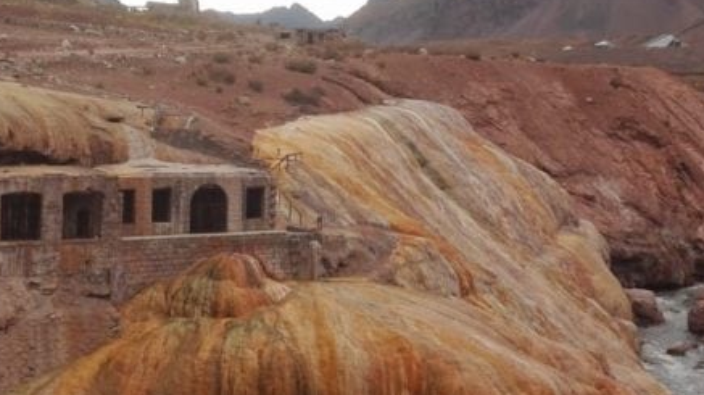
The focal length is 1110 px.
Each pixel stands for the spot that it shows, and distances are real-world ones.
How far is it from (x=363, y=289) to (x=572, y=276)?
14571 mm

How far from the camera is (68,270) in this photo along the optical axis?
74.1 ft

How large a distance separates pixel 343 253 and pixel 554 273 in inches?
473

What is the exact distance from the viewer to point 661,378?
35.0 metres

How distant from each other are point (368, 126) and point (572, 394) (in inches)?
587

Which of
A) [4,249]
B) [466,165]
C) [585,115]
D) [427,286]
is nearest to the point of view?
[4,249]

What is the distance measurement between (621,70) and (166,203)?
43798 mm

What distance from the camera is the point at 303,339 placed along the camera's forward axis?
21.6 metres

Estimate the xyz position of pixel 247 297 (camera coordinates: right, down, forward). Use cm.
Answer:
(-211, 201, 2251)

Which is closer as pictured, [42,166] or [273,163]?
[42,166]

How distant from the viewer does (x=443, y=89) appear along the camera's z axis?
5369 centimetres

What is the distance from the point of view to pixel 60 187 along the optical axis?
2250 cm

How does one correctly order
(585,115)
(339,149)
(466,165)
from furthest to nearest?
(585,115) > (466,165) > (339,149)

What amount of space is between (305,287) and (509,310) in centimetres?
801

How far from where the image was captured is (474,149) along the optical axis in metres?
43.3

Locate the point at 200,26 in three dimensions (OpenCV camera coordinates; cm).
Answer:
(-823, -928, 6040)

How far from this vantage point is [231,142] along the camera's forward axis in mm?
29380

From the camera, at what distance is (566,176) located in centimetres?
5196

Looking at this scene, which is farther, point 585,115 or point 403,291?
point 585,115

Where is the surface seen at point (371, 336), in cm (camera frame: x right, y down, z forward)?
(38, 274, 2210)

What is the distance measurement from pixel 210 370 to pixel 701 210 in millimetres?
38714

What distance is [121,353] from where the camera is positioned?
21.7 meters

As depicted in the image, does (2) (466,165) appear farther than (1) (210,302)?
Yes
